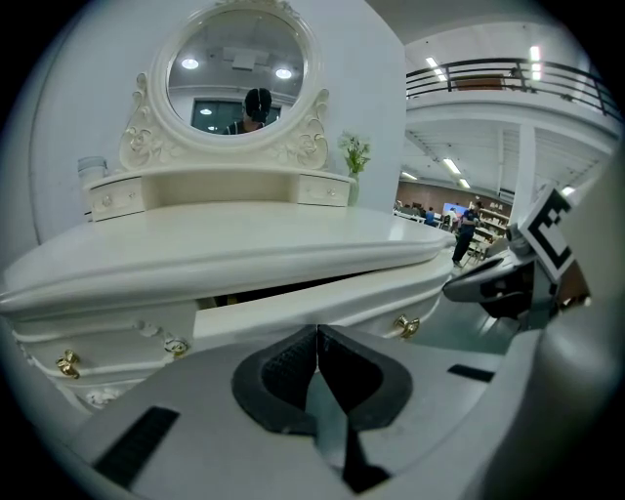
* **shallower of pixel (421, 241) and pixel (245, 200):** pixel (421, 241)
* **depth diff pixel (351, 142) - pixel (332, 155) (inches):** -2.9
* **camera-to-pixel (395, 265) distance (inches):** 6.0
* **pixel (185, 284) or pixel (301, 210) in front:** pixel (185, 284)
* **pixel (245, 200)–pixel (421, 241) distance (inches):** 16.4
